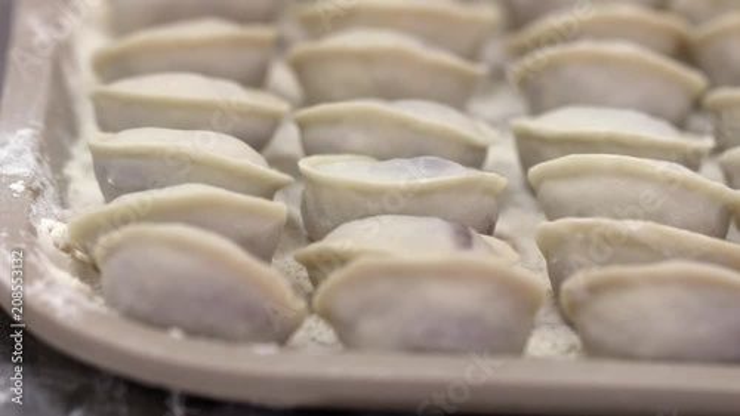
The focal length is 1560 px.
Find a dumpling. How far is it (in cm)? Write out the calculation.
Location: (432, 305)
Edges: (314, 302), (539, 308)
Span in pixels = √((539 - 314)² + (308 - 302)²) = 225 px
Physical span ≈ 7.3 cm
Distance = focal length · physical span / span in pixels = 1560 · 7.3 / 225 = 50.6 cm
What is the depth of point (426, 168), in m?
0.590
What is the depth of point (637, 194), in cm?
58.1
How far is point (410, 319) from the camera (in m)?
0.504
